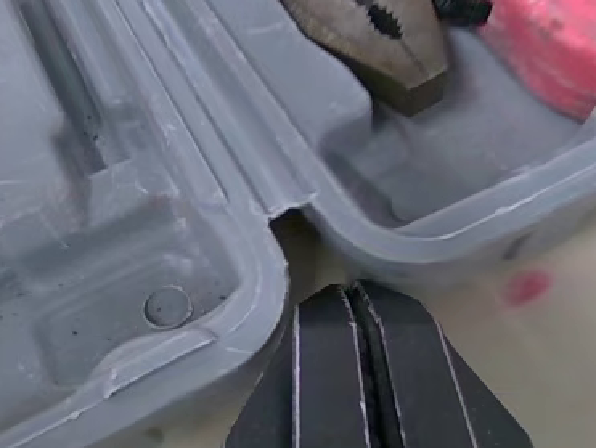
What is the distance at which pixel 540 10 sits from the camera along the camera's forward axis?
4.78 inches

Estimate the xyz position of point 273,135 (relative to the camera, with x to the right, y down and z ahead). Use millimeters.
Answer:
(-4, -14, 105)

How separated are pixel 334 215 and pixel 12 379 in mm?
59

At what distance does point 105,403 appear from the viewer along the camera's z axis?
0.258 feet

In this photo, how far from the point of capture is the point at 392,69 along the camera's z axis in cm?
12.3

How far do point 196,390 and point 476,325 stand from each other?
0.051 m

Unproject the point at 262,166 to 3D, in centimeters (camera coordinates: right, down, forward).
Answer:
(-0.6, -0.9, 10.1)

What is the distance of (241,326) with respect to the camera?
0.083 meters

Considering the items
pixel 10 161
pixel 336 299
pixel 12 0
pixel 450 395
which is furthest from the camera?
pixel 12 0

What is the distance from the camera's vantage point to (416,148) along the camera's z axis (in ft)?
0.395

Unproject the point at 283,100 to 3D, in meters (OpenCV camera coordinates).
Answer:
(-0.003, -0.022, 0.114)

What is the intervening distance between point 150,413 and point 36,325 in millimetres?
38

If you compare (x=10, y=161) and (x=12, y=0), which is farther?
(x=12, y=0)

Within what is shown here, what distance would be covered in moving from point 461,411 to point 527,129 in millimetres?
75

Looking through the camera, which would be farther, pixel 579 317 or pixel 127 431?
pixel 579 317

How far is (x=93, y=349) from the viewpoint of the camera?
10.2 cm

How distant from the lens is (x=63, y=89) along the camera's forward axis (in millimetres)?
128

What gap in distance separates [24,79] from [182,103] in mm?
33

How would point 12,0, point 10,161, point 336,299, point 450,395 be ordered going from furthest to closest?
point 12,0
point 10,161
point 336,299
point 450,395

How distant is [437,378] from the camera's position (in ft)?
0.222

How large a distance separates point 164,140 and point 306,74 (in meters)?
0.029

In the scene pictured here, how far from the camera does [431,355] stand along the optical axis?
0.237ft

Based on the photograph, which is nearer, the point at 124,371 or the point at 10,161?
the point at 124,371
